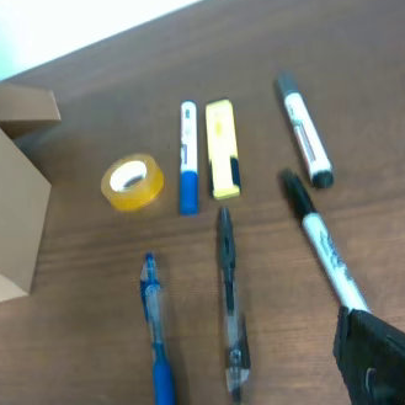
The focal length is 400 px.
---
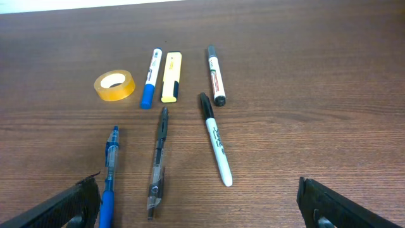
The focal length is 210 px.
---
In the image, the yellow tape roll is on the left.
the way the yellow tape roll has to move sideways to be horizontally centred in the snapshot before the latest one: right.
